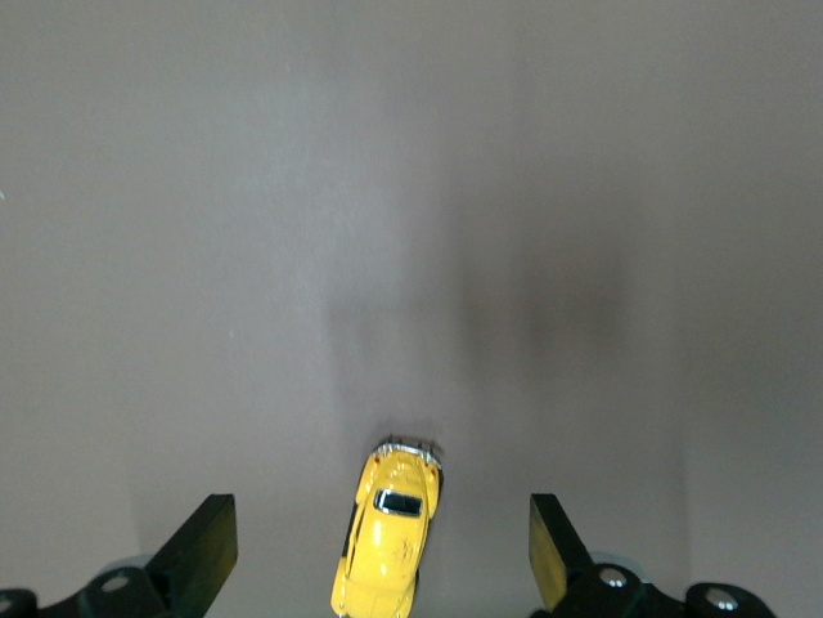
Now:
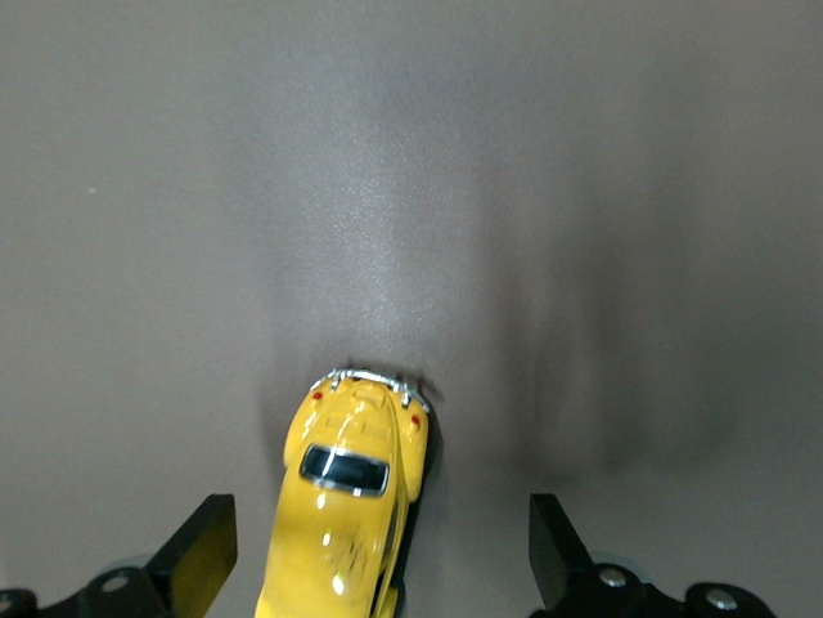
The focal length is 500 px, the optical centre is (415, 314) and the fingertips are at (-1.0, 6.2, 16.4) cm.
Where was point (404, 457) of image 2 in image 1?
[428, 494]
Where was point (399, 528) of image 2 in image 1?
[424, 535]
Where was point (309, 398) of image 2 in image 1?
[371, 461]
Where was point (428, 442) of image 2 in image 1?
[439, 484]
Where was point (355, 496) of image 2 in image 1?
[404, 518]
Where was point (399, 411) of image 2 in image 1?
[424, 467]
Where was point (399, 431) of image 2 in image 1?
[425, 479]
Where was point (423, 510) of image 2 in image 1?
[434, 524]
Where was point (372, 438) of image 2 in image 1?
[411, 484]
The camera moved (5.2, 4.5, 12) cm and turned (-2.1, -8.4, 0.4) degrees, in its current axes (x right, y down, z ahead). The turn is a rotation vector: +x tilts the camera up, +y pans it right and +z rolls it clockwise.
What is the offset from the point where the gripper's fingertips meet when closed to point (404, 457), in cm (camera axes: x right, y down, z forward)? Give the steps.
Match in image 1: (428, 494)
Lens distortion: small
Without the rotation = (428, 494) rotated by (2.1, 8.4, -0.4) degrees = (503, 476)
Disparity in x = 503 - 404 = 99 px
Pixels from centre = 503 - 415 = 88 px
Depth = (focal length × move right - pixels from centre × move ahead) / disparity = (500 × 5.2 - 88 × 12) / 99 = (2600 - 1056) / 99 = 1544 / 99 = 15.6 cm
Right of the camera = (x - centre x) × depth / focal length = (404 - 415) × 15.6 / 500 = -0.3 cm
Down from the camera = (y - centre y) × depth / focal length = (457 - 314) × 15.6 / 500 = 4.5 cm
From the fingertips = (right, down, depth) - fingertips = (-0.3, 4.5, 15.6) - (-1.0, 6.2, 16.4) = (0.7, -1.7, -0.8) cm
Would closing now pinch that exact spot? no
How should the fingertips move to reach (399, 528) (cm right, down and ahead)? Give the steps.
Match in image 1: (424, 535)
Lens distortion: small
Without the rotation = (424, 535) rotated by (2.1, 8.4, -0.4) degrees = (499, 516)
Disparity in x = 499 - 399 = 100 px
Pixels from centre = 499 - 415 = 84 px
Depth = (focal length × move right - pixels from centre × move ahead) / disparity = (500 × 5.2 - 84 × 12) / 100 = (2600 - 1008) / 100 = 1592 / 100 = 15.9 cm
Right of the camera = (x - centre x) × depth / focal length = (399 - 415) × 15.9 / 500 = -0.5 cm
Down from the camera = (y - centre y) × depth / focal length = (528 - 314) × 15.9 / 500 = 6.8 cm
From the fingertips = (right, down, depth) - fingertips = (-0.5, 6.8, 15.9) - (-1.0, 6.2, 16.4) = (0.5, 0.6, -0.5) cm
Would closing now pinch that exact spot? yes
